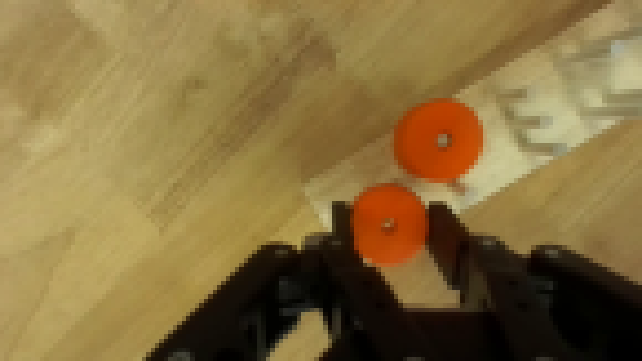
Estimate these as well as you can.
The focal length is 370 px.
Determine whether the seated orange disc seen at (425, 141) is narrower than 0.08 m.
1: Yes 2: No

1

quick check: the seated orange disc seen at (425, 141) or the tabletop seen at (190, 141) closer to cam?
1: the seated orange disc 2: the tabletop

1

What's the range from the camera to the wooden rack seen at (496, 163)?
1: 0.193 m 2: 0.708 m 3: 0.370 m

1

